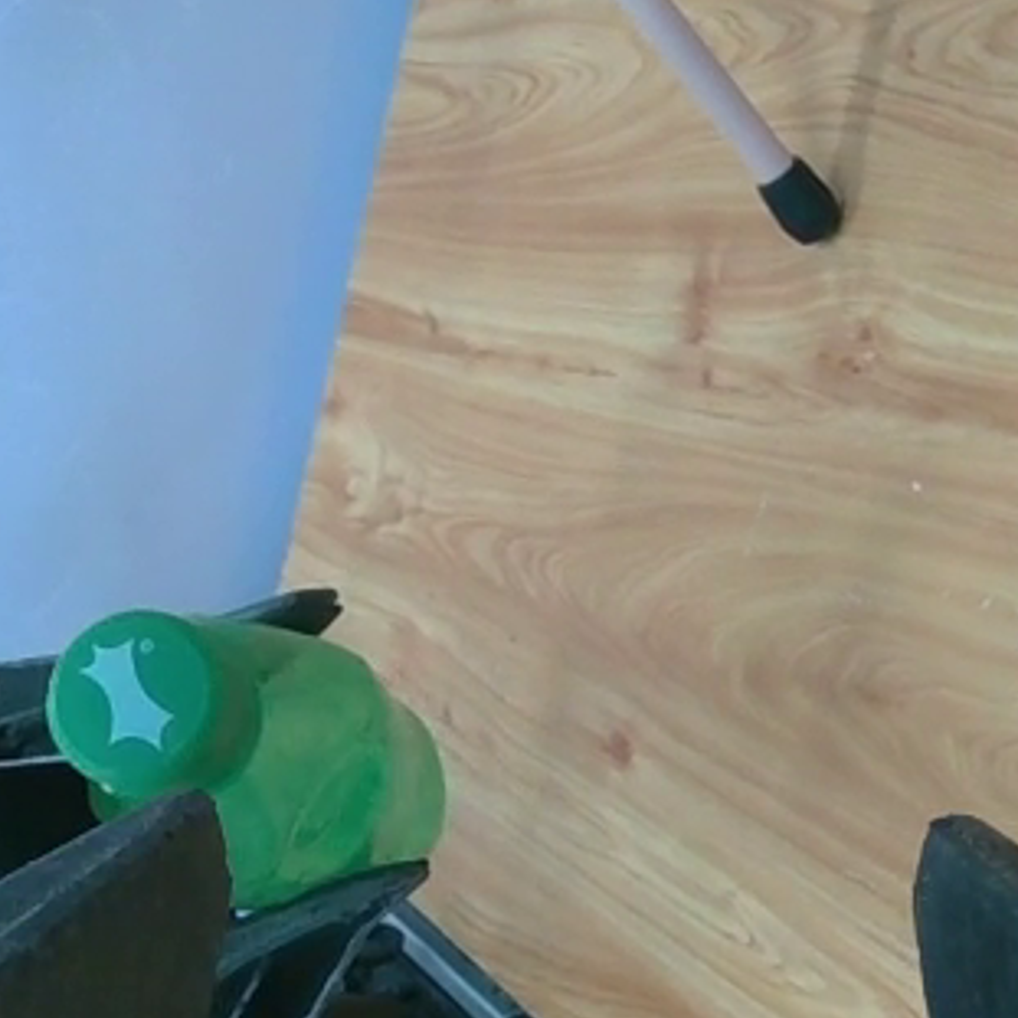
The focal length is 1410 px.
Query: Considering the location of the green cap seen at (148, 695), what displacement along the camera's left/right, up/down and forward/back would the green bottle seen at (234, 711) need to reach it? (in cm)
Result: left by 1.2 centimeters, up by 0.3 centimeters and back by 0.5 centimeters
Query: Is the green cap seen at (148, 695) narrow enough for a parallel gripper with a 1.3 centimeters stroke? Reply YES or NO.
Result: NO
